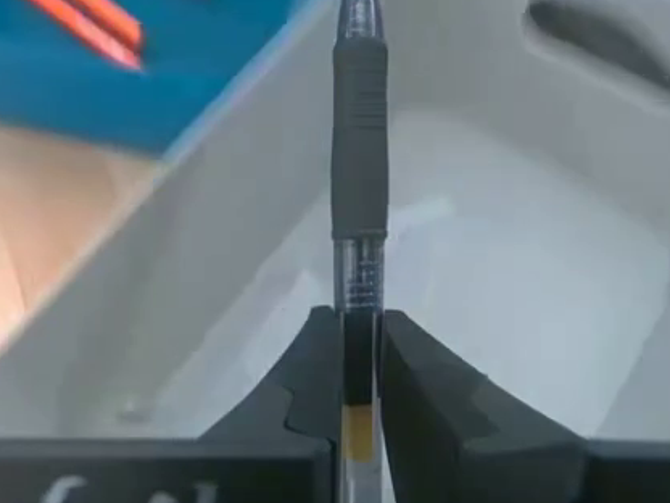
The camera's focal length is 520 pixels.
[request] The dark rubber grip @ 359,150 or the white bin @ 517,279, which one's closer?
[reply] The dark rubber grip
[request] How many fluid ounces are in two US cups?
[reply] 16 fluid ounces
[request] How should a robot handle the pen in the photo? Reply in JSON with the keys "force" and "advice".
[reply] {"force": "gentle", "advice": "Hold it firmly enough to stop it slipping, but don't squeeze hard enough to crack the plastic barrel."}
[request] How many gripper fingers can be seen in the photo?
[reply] two
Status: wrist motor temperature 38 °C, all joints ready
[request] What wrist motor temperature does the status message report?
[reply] 38 °C
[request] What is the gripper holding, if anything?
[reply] a clear pen
